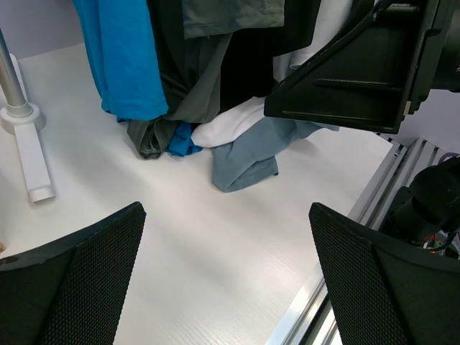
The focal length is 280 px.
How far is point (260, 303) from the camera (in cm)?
36.0
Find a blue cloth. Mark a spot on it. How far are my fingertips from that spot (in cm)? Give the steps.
Where the fingertips would meet: at (227, 211), depth ≈ 14.9 cm
Blue cloth: at (181, 146), depth ≈ 47.5 cm
Ahead = object depth - fingertip depth = 47.5 - 14.9 = 32.6 cm
Right of the fingertips ≈ -8.2 cm
Down from the fingertips ≈ -6.7 cm
Straight-line distance = sqrt(ahead^2 + right^2 + down^2) = sqrt(32.6^2 + (-8.2)^2 + (-6.7)^2) = 34.3 cm
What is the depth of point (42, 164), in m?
0.41
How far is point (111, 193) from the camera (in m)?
0.42
